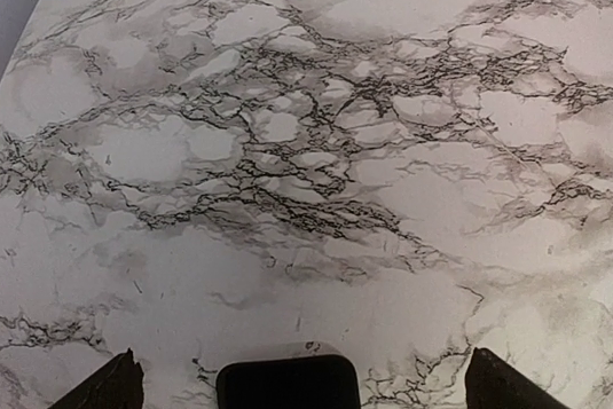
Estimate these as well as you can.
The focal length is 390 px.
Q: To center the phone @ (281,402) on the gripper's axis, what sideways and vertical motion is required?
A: left: 1.0 cm, down: 8.4 cm
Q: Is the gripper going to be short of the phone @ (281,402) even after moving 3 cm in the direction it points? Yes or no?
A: yes
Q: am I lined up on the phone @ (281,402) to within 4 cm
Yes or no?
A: no
